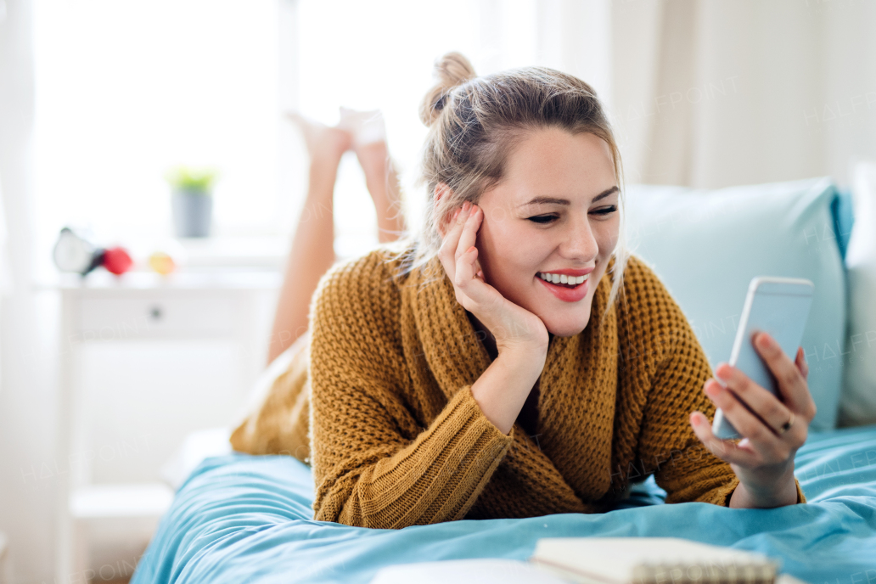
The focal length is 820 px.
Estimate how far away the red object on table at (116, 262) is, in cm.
198.9
